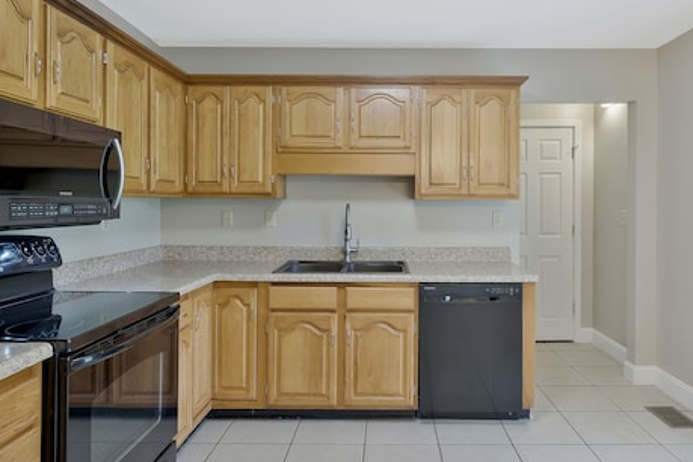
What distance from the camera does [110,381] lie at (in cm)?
180

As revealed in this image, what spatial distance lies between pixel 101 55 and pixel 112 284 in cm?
111

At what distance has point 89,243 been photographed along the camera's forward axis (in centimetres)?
279

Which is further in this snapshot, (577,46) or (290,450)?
(577,46)

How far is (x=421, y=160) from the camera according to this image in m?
3.21

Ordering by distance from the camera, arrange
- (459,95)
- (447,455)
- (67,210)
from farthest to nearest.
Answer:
(459,95)
(447,455)
(67,210)

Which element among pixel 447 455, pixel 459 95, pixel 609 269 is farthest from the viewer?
pixel 609 269

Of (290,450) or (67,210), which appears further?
(290,450)

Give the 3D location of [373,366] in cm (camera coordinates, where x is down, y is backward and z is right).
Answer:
(80, -294, 17)

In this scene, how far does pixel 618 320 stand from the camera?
159 inches

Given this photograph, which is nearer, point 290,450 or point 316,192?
point 290,450

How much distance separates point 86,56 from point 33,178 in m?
0.76

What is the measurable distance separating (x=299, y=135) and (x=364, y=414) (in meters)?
1.80

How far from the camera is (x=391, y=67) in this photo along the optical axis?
137 inches

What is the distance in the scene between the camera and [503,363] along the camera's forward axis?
114 inches

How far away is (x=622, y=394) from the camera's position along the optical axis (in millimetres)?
3289

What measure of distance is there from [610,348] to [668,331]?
36.2 inches

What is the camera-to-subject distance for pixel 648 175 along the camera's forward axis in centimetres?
338

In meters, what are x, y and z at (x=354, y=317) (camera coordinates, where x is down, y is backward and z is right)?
(0.51, -2.93, 0.05)

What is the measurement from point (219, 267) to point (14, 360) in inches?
73.9

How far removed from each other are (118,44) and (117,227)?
1.08 meters

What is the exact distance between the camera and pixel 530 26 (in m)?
3.04

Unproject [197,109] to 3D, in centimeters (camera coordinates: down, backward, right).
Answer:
(-79, -329, -96)
